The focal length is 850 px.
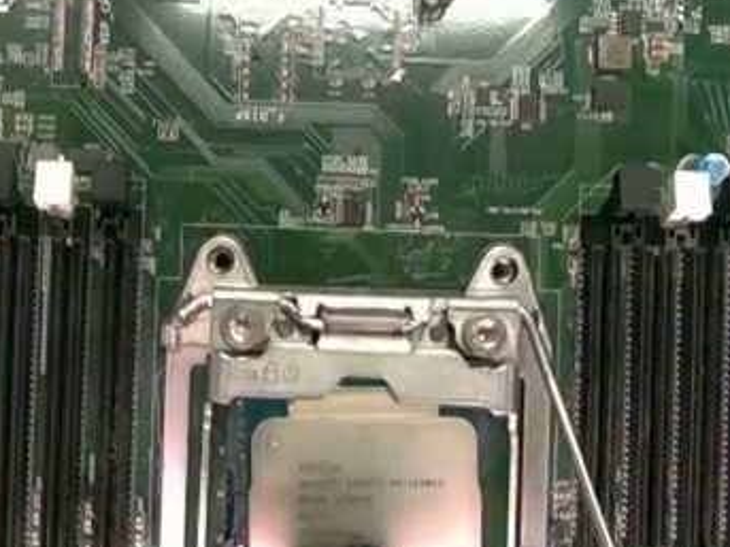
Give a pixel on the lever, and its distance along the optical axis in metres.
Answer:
[592, 514], 0.173 metres

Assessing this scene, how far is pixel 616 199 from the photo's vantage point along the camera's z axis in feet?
0.521

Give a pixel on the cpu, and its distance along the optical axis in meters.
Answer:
(369,492), 0.163 meters

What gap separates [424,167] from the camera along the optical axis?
0.562 feet

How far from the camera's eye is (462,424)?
0.540 feet

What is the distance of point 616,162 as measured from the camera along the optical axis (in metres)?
0.176

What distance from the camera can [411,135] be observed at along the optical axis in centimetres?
17.1

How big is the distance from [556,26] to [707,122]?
3.7 cm

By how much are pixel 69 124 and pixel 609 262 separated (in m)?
0.111

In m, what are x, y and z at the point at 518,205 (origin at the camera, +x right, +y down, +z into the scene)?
(0.031, -0.014, 0.174)

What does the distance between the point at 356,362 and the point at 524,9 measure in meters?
0.079

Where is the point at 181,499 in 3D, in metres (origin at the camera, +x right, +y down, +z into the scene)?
(-0.036, 0.044, 0.163)

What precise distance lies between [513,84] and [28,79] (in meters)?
0.098

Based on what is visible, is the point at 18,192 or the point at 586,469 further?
the point at 586,469

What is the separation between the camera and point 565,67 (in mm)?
175

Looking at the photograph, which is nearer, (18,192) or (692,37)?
(18,192)

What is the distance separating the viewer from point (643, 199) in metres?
0.157

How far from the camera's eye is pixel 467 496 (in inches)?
6.48
